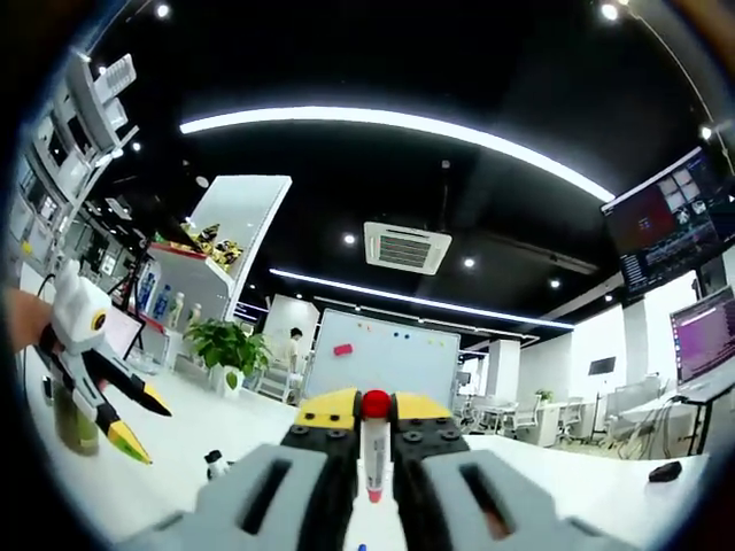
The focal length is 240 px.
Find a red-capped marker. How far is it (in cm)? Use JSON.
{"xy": [376, 401], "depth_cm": 10.1}
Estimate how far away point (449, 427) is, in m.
0.071
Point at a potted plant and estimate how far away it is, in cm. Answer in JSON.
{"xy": [233, 355], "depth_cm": 74.9}
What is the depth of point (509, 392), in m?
5.467
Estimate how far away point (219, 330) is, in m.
0.771
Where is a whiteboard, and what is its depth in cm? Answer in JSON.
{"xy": [394, 356], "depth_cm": 140.0}
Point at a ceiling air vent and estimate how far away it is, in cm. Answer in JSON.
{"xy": [396, 247], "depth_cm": 279.6}
